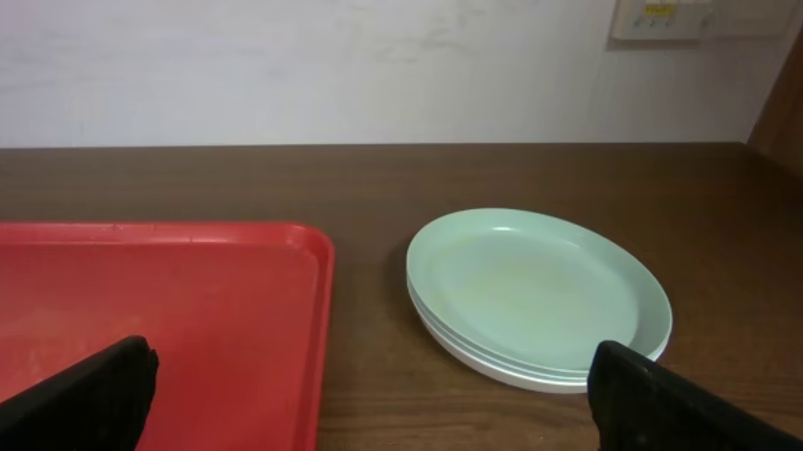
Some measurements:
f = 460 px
The fingertips would draw even with the red tray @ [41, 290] after a forward move of 224 millimetres.
The red tray lies to the gripper's left.
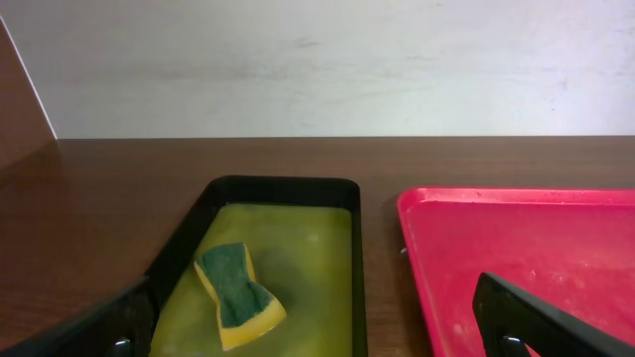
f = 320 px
The fingertips would draw even with the sponge after a forward move of 115 millimetres.
The sponge lies to the gripper's left.
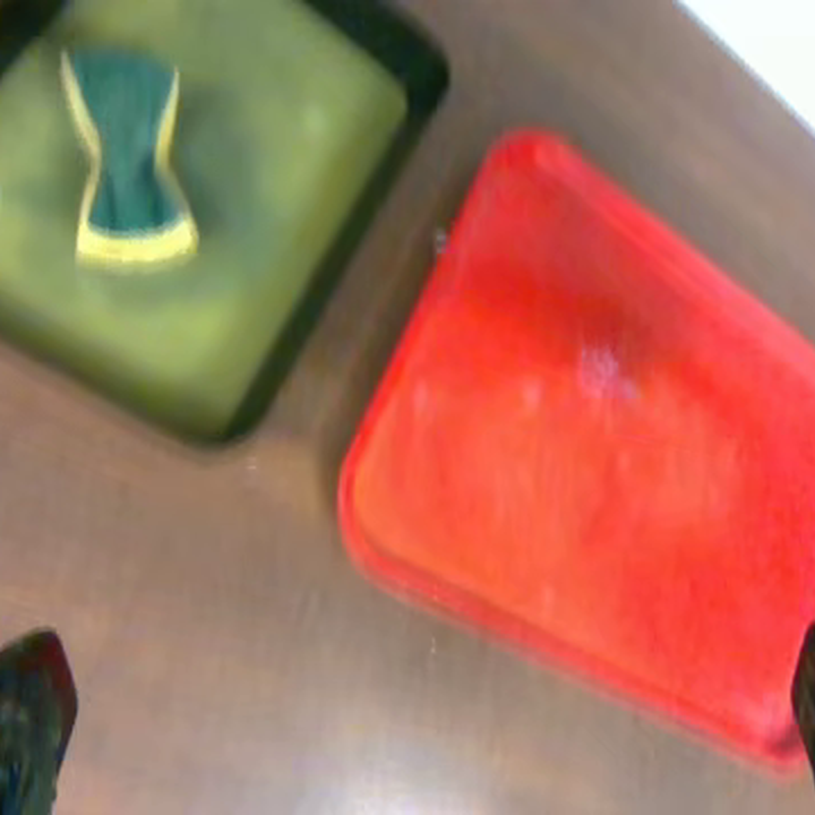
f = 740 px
The fingertips would draw even with the sponge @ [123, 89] after a forward move of 300 millimetres.
The red tray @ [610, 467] lies to the gripper's right.
